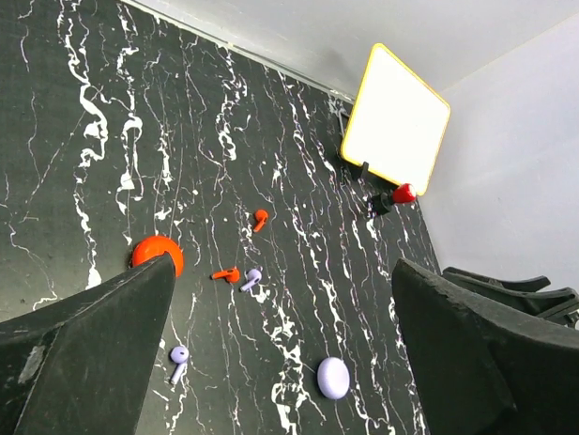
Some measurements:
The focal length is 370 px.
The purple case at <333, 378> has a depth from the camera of 46 centimeters.
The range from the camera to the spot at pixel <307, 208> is 57 centimeters.
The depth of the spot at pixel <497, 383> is 7 centimeters.
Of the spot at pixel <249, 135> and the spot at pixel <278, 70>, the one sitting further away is the spot at pixel <278, 70>.
